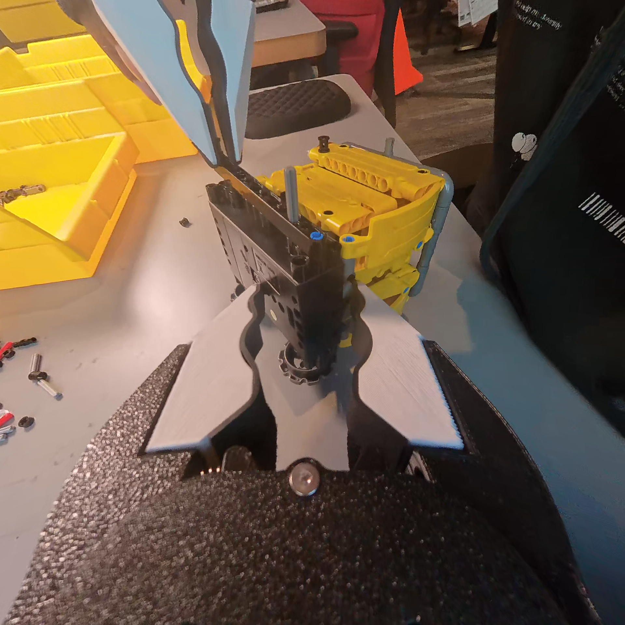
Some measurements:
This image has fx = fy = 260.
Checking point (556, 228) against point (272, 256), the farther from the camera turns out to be point (556, 228).
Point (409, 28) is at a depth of 272.1 cm.
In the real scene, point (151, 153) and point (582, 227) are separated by 48.2 cm, point to point.
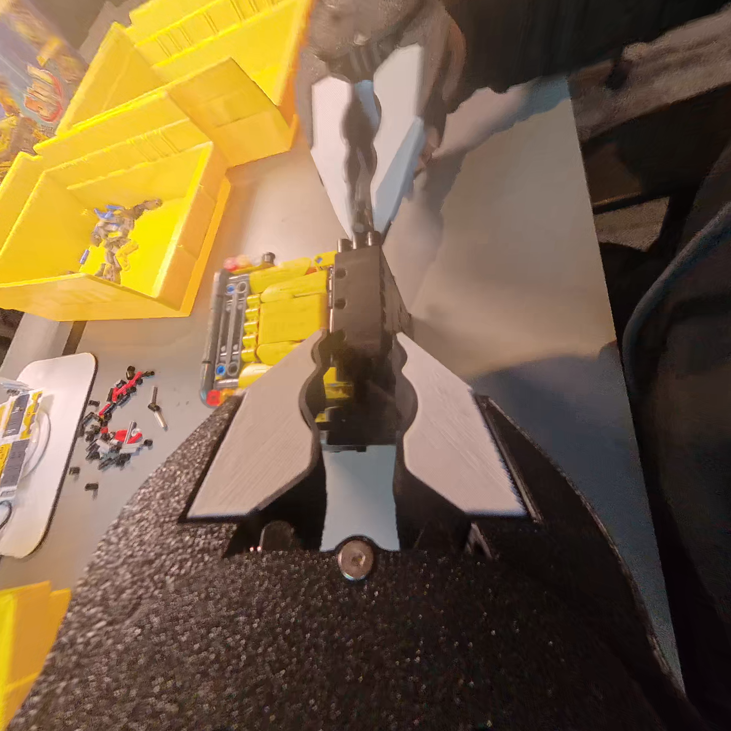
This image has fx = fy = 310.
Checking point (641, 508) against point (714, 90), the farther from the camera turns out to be point (714, 90).
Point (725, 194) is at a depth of 14.3 cm.
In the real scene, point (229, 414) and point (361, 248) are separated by 10.3 cm, point to point.
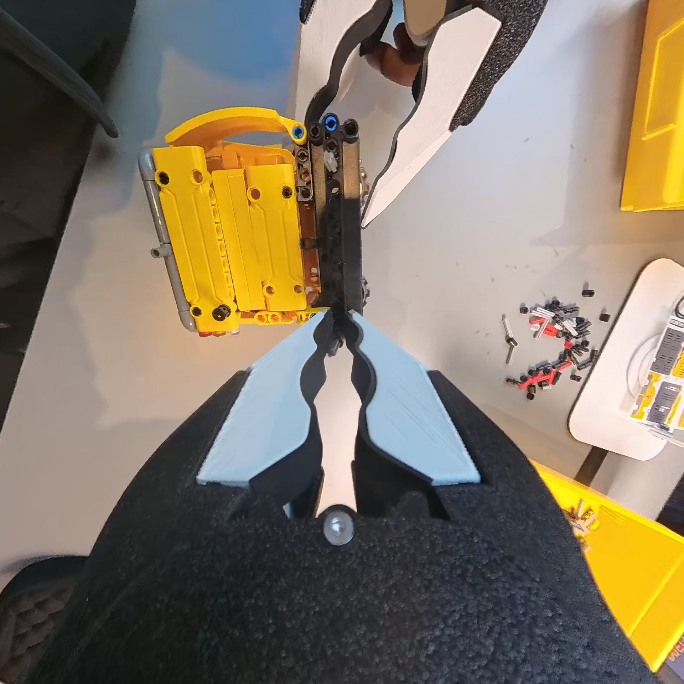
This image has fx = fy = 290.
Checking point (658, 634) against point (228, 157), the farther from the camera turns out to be point (658, 634).
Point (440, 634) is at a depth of 4.0 cm.
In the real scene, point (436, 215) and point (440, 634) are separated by 28.5 cm, point to point.
